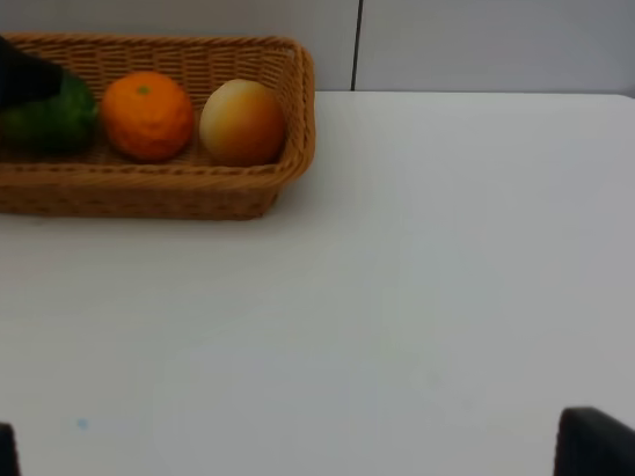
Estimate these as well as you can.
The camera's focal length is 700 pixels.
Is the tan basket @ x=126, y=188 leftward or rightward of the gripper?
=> The tan basket @ x=126, y=188? left.
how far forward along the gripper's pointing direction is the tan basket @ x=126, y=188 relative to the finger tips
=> Roughly 387 millimeters.
